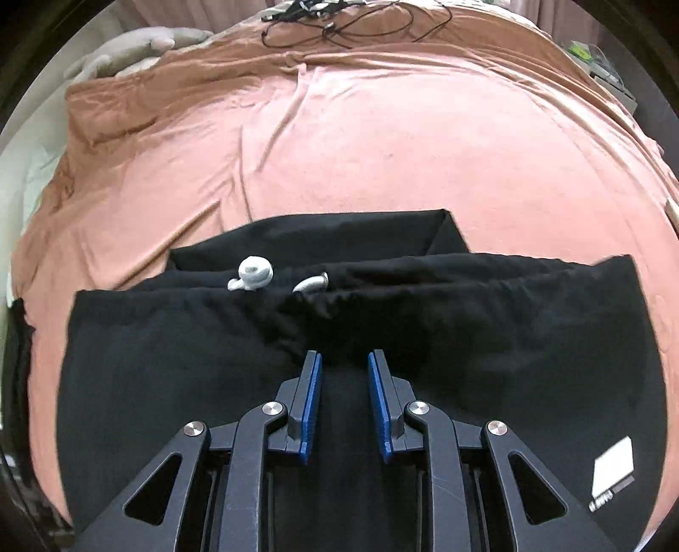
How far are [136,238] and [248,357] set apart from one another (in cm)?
19.4

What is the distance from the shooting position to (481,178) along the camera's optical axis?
155mm

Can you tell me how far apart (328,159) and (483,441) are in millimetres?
201

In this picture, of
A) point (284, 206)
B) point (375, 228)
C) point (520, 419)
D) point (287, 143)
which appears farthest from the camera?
point (287, 143)

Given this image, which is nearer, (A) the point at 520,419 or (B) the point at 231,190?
(A) the point at 520,419

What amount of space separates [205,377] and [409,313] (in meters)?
0.11

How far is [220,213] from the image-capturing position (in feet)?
0.60

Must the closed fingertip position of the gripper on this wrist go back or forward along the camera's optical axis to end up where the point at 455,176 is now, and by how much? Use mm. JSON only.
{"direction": "forward", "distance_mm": 29}

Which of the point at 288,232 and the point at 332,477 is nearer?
the point at 332,477

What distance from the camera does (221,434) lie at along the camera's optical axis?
6.7 centimetres

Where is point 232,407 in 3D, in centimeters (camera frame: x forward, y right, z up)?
(11.8, -5.7, -5.9)

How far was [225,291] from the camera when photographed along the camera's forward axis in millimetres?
132

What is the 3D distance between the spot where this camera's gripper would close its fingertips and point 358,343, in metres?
0.02

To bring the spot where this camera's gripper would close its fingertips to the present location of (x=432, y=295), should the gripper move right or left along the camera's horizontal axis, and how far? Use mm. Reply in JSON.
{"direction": "right", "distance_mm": 38}

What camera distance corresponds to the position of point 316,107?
22.9 cm

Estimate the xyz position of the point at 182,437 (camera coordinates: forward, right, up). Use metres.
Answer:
(0.060, -0.049, -0.044)

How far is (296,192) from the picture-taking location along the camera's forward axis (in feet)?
0.57

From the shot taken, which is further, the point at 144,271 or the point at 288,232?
the point at 144,271

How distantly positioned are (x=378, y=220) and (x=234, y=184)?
0.14 meters

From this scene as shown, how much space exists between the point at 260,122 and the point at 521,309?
0.967ft

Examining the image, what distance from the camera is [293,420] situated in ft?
0.24

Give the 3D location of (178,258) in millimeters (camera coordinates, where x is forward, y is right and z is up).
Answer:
(153, -112, 23)

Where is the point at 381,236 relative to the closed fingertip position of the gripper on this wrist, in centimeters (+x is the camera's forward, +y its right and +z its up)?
(0.3, 1.8, 6.5)

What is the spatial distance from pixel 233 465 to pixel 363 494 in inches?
2.93

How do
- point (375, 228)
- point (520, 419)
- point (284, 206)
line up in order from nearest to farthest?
point (520, 419) < point (375, 228) < point (284, 206)

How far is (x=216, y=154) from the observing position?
226mm

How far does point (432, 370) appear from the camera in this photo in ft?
0.36
